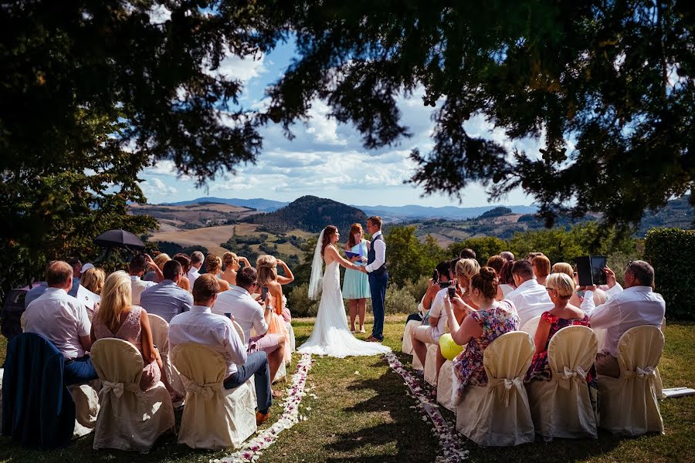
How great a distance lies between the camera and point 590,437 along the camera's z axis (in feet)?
15.3

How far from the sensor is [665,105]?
8.35ft

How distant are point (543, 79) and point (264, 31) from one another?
1592mm

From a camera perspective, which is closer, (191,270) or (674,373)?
(674,373)

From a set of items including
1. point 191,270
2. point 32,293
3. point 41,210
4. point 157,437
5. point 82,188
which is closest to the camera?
point 41,210

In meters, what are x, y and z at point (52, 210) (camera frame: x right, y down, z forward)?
(-1.26, -0.09, 2.04)

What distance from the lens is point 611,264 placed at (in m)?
15.5

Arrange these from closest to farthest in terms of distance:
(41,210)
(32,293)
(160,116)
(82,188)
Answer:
(41,210), (160,116), (32,293), (82,188)

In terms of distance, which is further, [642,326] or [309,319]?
[309,319]

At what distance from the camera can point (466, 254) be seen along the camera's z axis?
23.3ft

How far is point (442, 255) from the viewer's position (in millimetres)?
30484

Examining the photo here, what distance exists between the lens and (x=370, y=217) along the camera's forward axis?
31.1 ft

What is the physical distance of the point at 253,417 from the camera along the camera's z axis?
16.5ft

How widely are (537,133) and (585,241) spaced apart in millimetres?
670

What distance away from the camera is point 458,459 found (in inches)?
169

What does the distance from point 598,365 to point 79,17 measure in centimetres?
547

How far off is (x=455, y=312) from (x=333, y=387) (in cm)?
211

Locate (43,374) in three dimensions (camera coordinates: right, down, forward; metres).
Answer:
(-2.92, 1.37, 4.62)

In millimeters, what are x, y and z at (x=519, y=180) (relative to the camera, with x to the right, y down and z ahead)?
(993, -297, 2781)

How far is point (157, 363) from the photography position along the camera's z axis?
5.07 meters

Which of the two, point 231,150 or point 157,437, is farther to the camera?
point 157,437

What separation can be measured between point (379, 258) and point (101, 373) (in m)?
5.81

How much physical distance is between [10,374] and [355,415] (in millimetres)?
3573
